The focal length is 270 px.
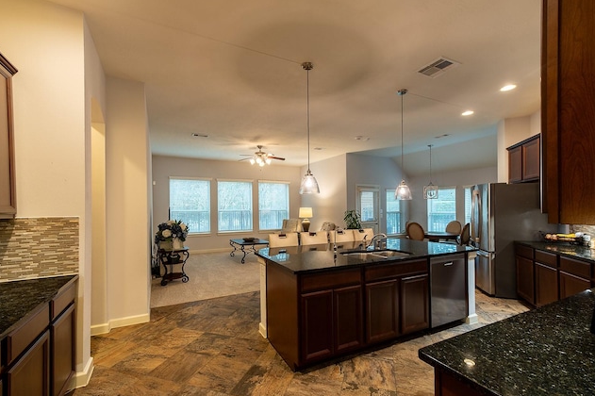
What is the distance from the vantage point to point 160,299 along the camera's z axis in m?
4.21

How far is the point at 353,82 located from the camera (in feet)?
10.8

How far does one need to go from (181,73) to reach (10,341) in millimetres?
2715

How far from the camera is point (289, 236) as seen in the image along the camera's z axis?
421cm

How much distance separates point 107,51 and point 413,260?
3676mm

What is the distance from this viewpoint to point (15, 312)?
1.40 m

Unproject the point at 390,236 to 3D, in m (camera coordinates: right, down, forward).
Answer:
(3.02, 1.24, 8.89)

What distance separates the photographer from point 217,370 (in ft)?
7.91

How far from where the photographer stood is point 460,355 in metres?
0.99

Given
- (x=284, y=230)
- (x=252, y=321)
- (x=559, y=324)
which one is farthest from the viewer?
(x=284, y=230)

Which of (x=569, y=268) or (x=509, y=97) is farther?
(x=509, y=97)

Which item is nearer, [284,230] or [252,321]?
[252,321]

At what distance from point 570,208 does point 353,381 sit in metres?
2.18

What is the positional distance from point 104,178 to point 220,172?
5.64m

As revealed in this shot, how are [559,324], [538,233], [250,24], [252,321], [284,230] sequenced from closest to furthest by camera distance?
[559,324]
[250,24]
[252,321]
[538,233]
[284,230]

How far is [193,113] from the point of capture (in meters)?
4.32

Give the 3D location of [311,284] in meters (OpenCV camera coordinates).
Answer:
(0.12, 0.74, 2.35)

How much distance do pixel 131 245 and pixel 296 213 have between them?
6.95m

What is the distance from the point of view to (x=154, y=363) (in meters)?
2.52

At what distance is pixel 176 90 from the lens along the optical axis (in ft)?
11.4

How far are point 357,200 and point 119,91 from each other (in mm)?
6274

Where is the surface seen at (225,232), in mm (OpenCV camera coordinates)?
(-2272, 1088, 8648)
